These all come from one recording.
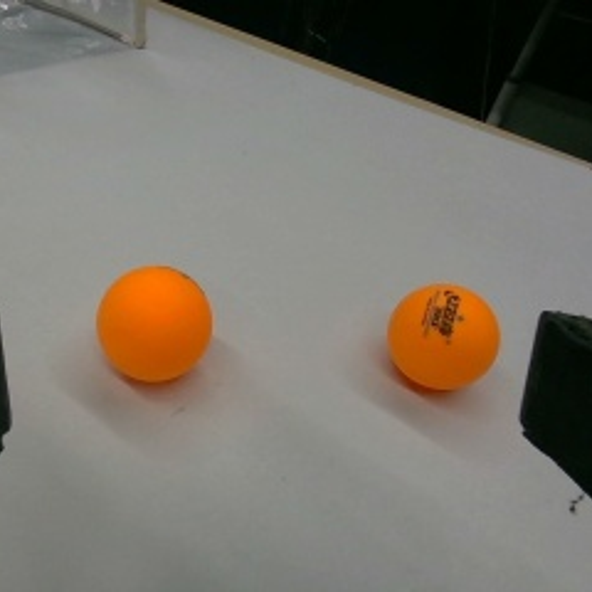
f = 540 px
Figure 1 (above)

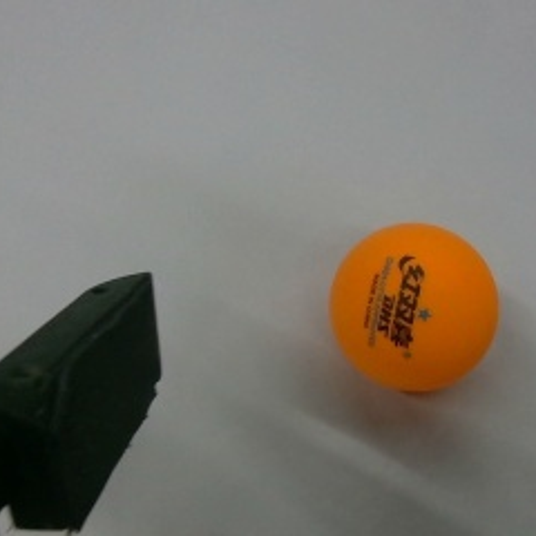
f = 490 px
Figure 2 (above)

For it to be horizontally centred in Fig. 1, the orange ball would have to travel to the right.
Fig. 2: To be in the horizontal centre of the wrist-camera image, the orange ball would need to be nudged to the left.
